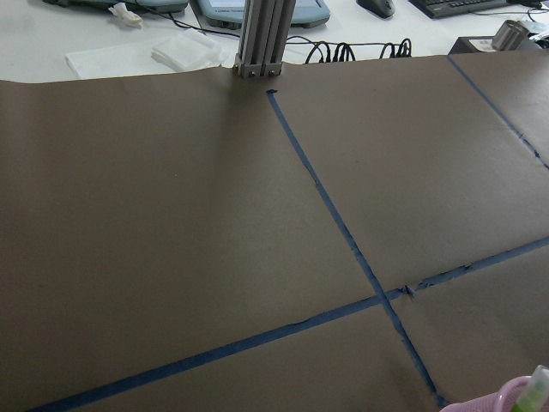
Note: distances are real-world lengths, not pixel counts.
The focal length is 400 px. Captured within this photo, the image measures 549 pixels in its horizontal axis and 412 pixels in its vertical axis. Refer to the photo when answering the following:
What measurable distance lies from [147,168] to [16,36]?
0.46m

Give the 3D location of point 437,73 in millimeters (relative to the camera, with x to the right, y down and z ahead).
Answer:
(299, -248, 732)

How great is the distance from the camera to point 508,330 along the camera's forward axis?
445 mm

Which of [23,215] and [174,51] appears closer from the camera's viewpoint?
[23,215]

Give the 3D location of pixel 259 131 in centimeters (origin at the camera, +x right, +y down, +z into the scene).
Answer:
(-2.1, -10.5, 54.7)

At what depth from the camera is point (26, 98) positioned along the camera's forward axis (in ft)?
1.63

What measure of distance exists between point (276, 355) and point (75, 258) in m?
0.22

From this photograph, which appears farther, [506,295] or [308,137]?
[308,137]

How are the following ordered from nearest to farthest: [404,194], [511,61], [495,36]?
[404,194], [511,61], [495,36]

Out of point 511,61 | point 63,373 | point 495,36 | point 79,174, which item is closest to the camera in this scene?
point 63,373

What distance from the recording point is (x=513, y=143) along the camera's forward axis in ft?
2.14

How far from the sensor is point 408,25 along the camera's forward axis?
40.51 inches

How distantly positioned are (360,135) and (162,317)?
14.84 inches

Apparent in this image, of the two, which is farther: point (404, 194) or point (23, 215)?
point (404, 194)

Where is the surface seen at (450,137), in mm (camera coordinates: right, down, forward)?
(276, -111, 627)

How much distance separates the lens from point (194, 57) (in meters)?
0.75

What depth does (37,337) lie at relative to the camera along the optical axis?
1.132 ft

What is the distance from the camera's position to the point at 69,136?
47.6 cm

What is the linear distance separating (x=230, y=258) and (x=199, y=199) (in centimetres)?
8.3

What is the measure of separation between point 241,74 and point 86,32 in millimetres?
369

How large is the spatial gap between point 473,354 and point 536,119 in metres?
0.50

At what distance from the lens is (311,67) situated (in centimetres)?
65.9

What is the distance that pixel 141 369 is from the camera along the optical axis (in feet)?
1.14
